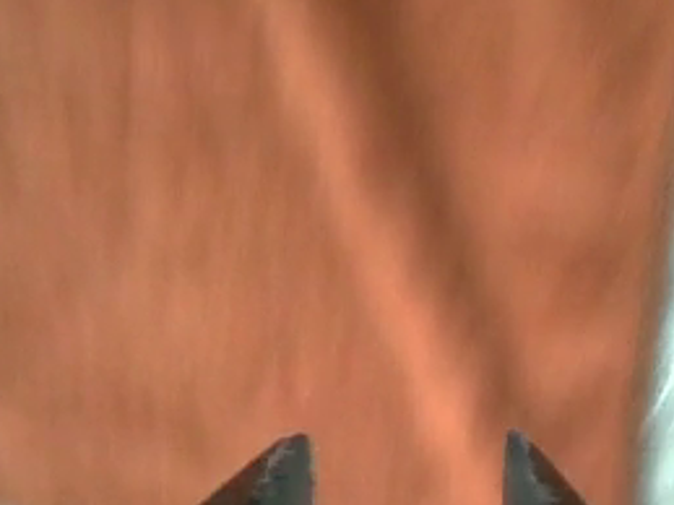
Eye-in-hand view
camera-to-spot at pixel (625, 415) distance: 9.0 inches
point-to-point distance the spot at pixel (503, 417)–the spot at pixel (6, 6): 6.0 inches
the spot at pixel (310, 264) distance from viewpoint: 9.6 inches
camera depth of the spot at pixel (321, 503): 10.4 inches
measured depth of the spot at pixel (503, 417): 9.4 inches
depth at the spot at pixel (464, 243): 9.1 inches
the spot at pixel (667, 464) observed depth: 9.0 inches
the spot at pixel (625, 415) → the spot at pixel (310, 264) length: 3.2 inches
